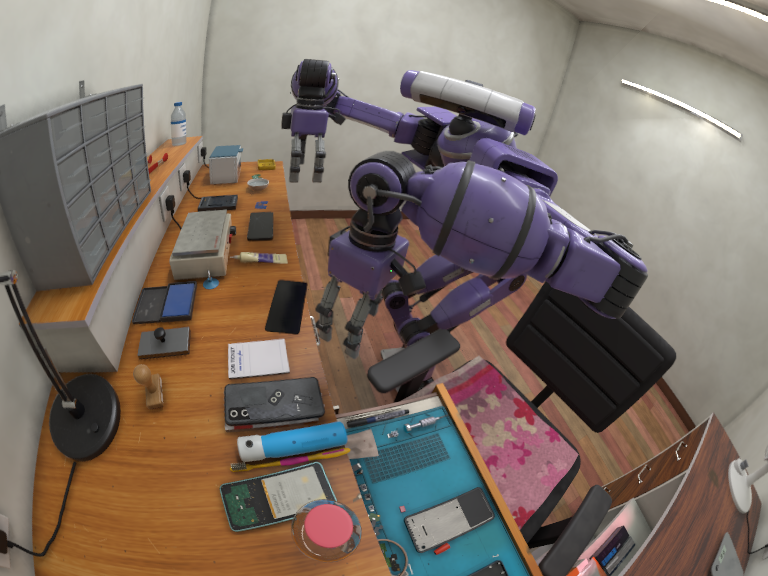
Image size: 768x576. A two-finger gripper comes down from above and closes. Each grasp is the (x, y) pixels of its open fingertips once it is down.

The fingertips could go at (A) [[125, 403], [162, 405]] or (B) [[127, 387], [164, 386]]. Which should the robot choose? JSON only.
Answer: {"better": "B", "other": "misses"}

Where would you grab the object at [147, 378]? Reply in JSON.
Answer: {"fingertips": [[129, 381], [165, 382]]}

